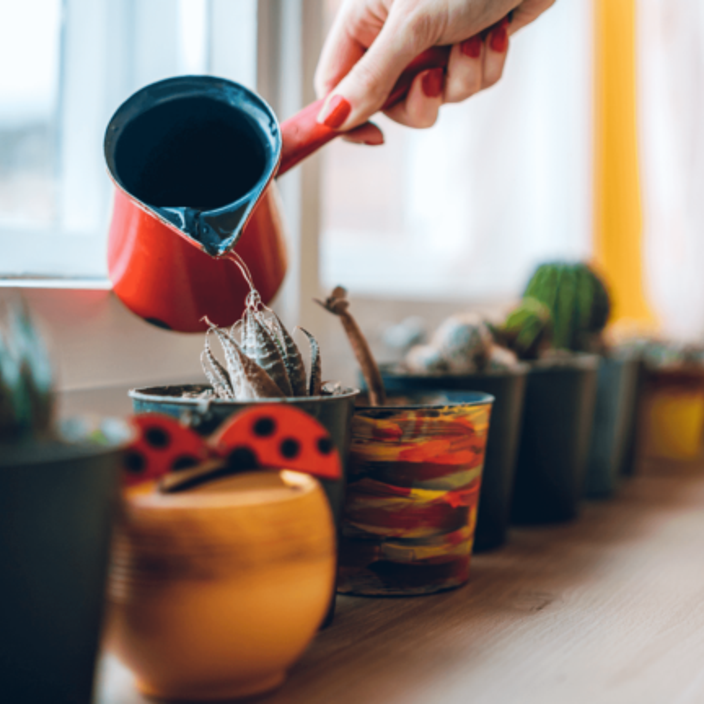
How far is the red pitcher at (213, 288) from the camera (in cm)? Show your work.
Endpoints: (114, 290), (450, 47)
True size ≈ 27.1 cm
Size in the image = √((450 − 114)² + (290 − 47)²) = 415 px
Focal length ≈ 900 px
Distance from the camera = focal length × true size ÷ size in the image = 900 × 27.1 ÷ 415 = 58.8 cm
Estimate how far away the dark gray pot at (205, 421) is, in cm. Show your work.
Endpoints: (128, 394), (356, 394)
True size ≈ 12.0 cm
Size in the image = 356 − 128 = 228 px
Distance from the camera = focal length × true size ÷ size in the image = 900 × 12.0 ÷ 228 = 47.4 cm
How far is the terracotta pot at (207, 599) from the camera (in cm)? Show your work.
Endpoints: (221, 477), (221, 700)
True size ≈ 9.4 cm
Size in the image = 700 − 477 = 223 px
Distance from the camera = focal length × true size ÷ size in the image = 900 × 9.4 ÷ 223 = 37.9 cm
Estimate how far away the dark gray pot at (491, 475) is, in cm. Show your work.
Endpoints: (474, 373), (475, 552)
True size ≈ 13.8 cm
Size in the image = √((475 − 474)² + (552 − 373)²) = 179 px
Distance from the camera = focal length × true size ÷ size in the image = 900 × 13.8 ÷ 179 = 69.4 cm
